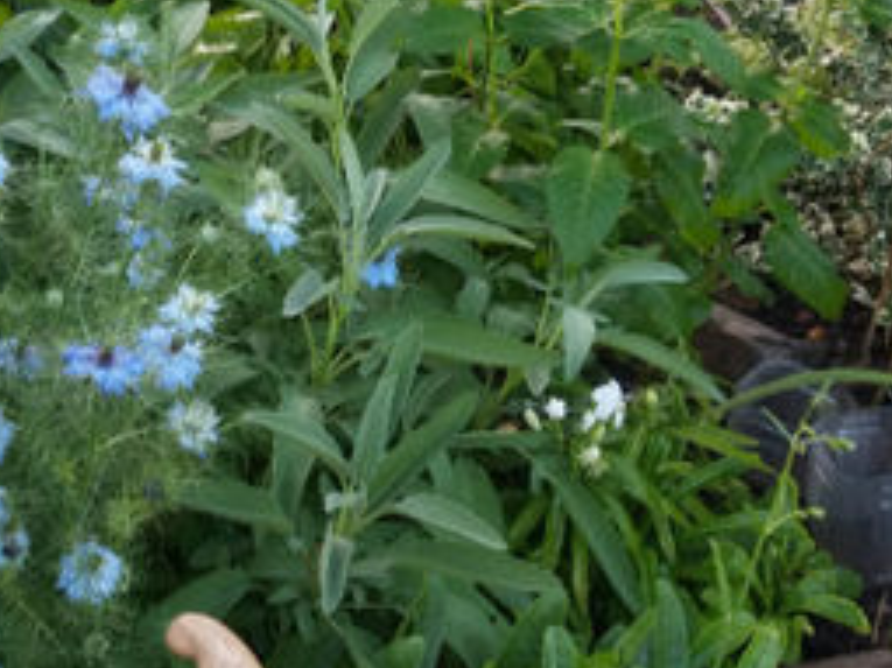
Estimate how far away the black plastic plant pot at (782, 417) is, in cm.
196.6
